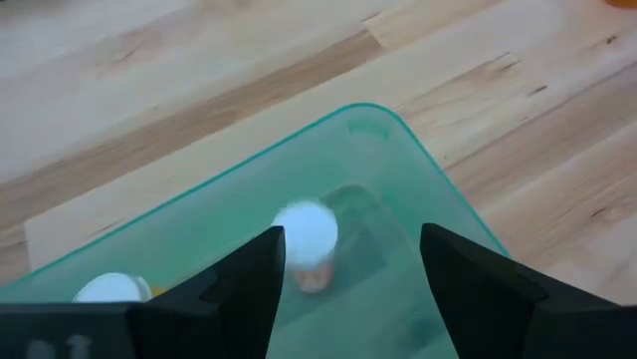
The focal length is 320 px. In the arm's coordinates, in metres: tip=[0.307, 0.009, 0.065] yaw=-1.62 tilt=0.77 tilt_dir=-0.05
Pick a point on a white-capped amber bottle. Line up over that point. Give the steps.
White-capped amber bottle: pixel (310, 239)
Spot straight below the gripper: (340, 275)
Error right in the image ≈ -0.014 m
Error up in the image ≈ 0.004 m
Image right, in the arm's axes = (cos(yaw), sin(yaw)) = (cos(-1.62), sin(-1.62)) = (-0.049, -0.999)
Image up, in the arm's axes = (-sin(yaw), cos(yaw)) = (0.999, -0.049)
Move = error right × image right + error up × image up = -0.014 × (-0.049, -0.999) + 0.004 × (0.999, -0.049) = (0.005, 0.014) m
Target = tip + move = (0.307, 0.009) + (0.005, 0.014) = (0.312, 0.023) m
Length of the move = √(0.005² + 0.014²) = 0.015 m
Lined up before moving (within 0.02 m)? 0.015 < 0.02, so yes
